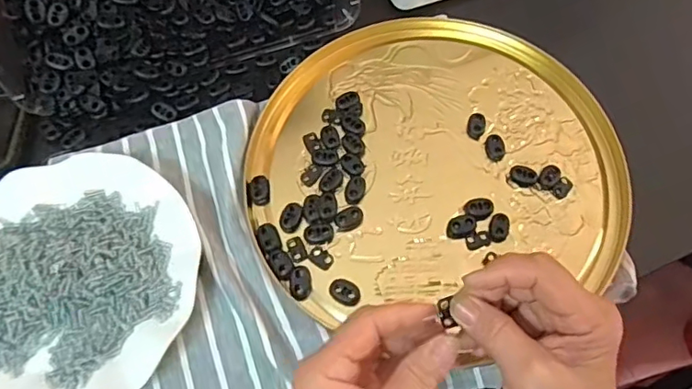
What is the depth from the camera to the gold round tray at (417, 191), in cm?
43.8
